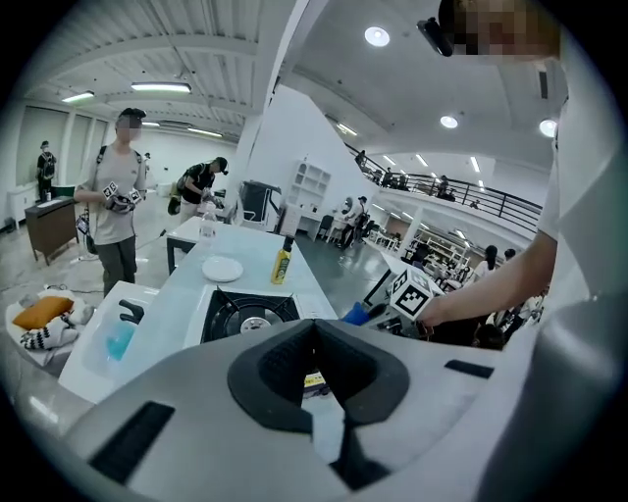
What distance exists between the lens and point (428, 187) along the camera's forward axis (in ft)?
15.362

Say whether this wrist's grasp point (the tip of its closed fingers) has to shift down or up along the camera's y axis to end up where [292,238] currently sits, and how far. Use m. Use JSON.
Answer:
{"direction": "up", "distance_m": 0.089}

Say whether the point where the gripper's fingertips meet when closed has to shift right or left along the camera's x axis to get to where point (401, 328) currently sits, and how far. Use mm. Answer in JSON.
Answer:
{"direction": "right", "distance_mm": 196}

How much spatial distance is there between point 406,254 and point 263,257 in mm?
5245

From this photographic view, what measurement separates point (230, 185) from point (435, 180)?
264.21 inches

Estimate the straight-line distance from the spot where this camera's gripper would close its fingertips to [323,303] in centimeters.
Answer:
49.4

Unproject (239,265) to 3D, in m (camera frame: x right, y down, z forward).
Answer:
(-0.291, 0.068, 0.564)

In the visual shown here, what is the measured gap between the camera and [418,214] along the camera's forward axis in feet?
15.244

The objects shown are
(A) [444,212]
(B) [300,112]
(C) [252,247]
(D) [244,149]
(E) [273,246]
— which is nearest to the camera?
(C) [252,247]

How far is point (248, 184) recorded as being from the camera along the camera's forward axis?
7.234 feet

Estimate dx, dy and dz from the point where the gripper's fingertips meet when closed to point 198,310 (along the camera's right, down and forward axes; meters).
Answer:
(-0.250, 0.080, 0.148)

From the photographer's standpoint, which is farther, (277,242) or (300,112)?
(300,112)

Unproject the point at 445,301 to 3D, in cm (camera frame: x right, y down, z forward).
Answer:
(29.0, 11.5, 24.4)

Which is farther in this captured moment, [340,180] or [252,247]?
[340,180]

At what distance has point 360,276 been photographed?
10.036 feet

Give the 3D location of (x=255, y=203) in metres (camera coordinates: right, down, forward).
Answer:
(-0.938, -0.759, 2.338)

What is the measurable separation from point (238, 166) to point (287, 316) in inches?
115.70

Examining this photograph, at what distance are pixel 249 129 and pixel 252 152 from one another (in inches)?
29.34

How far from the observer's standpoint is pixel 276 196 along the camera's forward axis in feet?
8.368

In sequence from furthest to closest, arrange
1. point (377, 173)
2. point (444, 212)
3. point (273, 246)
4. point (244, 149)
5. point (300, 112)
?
point (377, 173) → point (444, 212) → point (300, 112) → point (244, 149) → point (273, 246)

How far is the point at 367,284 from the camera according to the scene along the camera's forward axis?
2.809m

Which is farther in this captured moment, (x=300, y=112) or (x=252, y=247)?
(x=300, y=112)

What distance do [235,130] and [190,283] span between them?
5287 mm

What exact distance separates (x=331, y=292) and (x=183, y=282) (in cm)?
203.3

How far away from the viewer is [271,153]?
304.5cm

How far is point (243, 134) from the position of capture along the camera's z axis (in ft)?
7.089

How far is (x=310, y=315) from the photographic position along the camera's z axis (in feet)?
1.212
